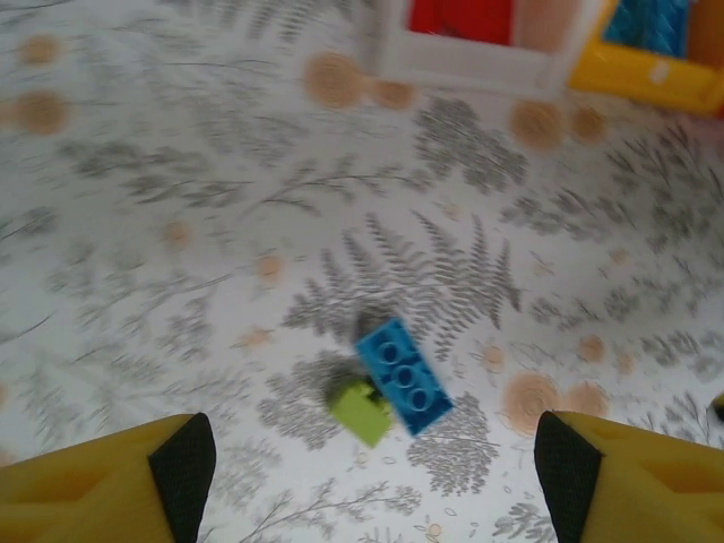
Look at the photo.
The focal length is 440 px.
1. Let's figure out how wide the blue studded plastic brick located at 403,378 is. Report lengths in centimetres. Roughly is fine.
~3 centimetres
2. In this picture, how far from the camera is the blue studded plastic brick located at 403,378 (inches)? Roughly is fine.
~10 inches
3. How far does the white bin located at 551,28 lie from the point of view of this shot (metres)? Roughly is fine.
~0.27 metres
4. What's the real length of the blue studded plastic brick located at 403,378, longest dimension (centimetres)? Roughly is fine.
~6 centimetres
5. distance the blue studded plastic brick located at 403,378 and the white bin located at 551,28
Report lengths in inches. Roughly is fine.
~9 inches
